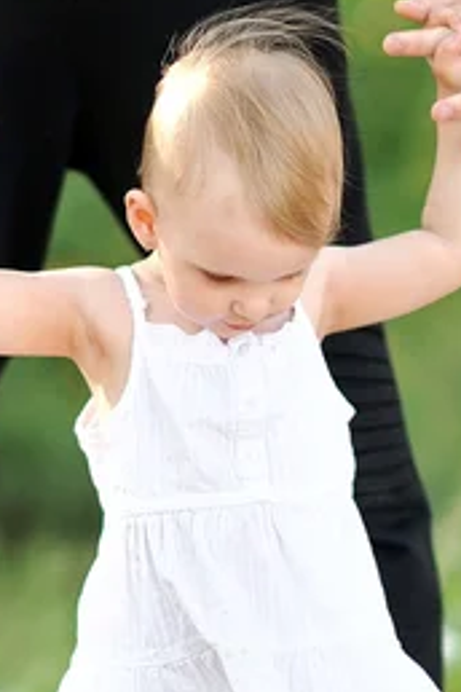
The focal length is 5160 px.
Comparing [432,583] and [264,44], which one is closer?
[264,44]

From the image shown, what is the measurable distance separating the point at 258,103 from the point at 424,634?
1.23 metres

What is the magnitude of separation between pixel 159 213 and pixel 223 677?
0.46m

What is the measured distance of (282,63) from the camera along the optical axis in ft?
16.5

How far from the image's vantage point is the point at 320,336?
17.4ft

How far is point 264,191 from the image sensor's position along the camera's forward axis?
4899 mm

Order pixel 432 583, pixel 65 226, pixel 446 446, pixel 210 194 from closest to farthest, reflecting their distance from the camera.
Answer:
1. pixel 210 194
2. pixel 432 583
3. pixel 65 226
4. pixel 446 446

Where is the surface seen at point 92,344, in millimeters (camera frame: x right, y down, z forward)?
(-139, -1, 5209)

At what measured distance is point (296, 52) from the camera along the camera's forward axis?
5.15 meters

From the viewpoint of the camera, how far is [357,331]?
20.0 ft

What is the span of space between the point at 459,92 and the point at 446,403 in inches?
589

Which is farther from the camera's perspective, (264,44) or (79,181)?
(79,181)

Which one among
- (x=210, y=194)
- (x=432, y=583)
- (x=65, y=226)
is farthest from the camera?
(x=65, y=226)

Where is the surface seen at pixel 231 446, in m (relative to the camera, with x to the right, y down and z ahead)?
(0.00, 0.10, 5.08)

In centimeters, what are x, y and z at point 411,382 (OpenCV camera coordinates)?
(71, 14, 2031)

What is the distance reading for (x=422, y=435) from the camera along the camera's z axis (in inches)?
753

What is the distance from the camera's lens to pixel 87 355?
5217 millimetres

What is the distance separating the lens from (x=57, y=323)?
17.0 feet

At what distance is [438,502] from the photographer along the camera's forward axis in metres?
16.3

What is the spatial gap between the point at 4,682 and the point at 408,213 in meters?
6.71

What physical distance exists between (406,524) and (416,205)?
41.3 feet

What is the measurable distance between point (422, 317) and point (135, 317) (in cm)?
1529
